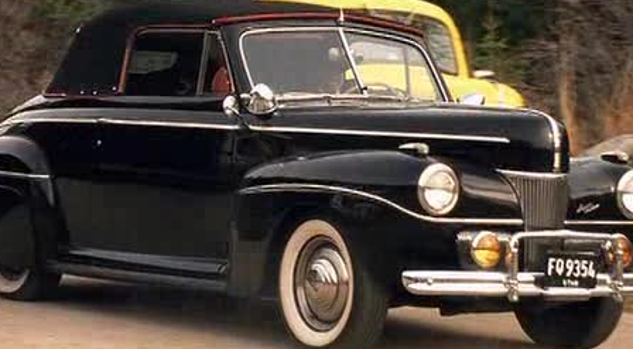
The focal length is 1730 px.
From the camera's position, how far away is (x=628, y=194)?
8.74 meters

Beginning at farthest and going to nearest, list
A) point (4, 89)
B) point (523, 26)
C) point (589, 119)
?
point (523, 26) > point (4, 89) > point (589, 119)

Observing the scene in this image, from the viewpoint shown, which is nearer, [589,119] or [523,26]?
[589,119]

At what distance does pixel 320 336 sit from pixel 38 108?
110 inches

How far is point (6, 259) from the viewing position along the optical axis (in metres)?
10.2

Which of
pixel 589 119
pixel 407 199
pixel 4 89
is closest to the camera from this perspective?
pixel 407 199

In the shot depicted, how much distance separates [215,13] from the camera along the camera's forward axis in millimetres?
9521

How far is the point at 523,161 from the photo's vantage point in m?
8.30

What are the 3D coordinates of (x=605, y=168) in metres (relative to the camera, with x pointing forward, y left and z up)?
(8.86, -1.48, 0.03)

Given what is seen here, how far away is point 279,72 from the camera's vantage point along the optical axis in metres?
9.28

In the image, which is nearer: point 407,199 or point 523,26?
point 407,199

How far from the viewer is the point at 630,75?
15.0 metres

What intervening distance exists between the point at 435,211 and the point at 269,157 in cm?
119

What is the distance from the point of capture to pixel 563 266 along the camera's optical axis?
8.15 meters

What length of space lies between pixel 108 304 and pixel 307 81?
83.0 inches

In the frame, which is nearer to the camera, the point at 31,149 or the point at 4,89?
the point at 31,149

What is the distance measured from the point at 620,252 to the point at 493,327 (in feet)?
5.55

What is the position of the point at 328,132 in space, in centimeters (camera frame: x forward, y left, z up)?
(861, -6, 21)

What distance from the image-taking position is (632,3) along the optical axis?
19738 mm

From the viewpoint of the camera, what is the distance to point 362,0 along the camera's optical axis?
16.8 metres

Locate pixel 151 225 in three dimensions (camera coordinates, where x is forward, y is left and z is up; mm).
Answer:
(9357, 890, -275)

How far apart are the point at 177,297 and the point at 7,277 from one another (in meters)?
1.05

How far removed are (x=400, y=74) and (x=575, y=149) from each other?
511cm
